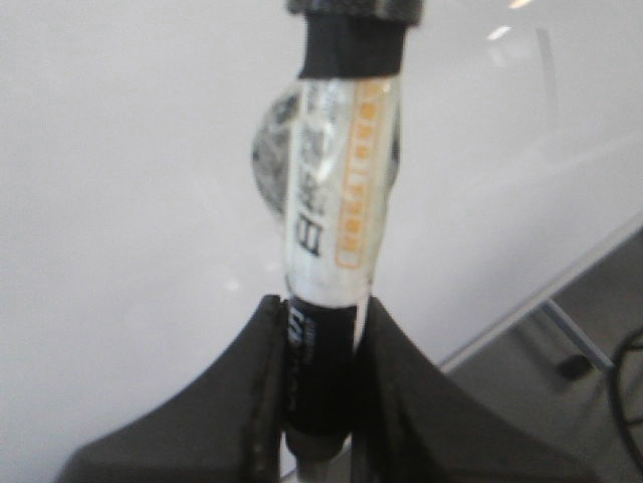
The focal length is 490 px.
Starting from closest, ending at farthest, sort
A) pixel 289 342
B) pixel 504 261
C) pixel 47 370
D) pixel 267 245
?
pixel 289 342 → pixel 47 370 → pixel 267 245 → pixel 504 261

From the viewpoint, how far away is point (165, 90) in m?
0.235

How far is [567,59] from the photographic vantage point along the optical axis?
0.376m

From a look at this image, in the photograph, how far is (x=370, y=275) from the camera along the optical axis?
0.304ft

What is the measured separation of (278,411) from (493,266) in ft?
1.160

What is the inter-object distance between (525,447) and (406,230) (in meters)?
0.284

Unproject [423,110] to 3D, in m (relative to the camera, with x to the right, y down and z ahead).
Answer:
(0.066, -0.071, 0.322)

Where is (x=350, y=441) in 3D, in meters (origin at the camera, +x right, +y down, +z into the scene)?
(0.006, 0.049, 0.109)

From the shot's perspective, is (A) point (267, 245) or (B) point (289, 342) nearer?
(B) point (289, 342)

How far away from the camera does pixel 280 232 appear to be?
295 millimetres

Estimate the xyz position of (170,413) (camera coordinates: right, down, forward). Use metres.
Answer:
(-0.021, 0.027, 0.070)

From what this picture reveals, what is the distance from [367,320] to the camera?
0.336 ft

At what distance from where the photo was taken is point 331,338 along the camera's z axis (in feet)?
0.307

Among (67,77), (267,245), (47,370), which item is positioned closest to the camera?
(67,77)

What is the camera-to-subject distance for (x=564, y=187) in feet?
1.376

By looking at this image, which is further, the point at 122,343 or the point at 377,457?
the point at 122,343

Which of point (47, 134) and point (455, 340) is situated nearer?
point (47, 134)

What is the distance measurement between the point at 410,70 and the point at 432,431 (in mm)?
273

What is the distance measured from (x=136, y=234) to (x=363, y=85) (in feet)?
0.661

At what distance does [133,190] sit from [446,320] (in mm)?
268

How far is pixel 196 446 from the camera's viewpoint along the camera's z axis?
60mm

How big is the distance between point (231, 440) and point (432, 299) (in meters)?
0.337

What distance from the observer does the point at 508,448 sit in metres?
0.064
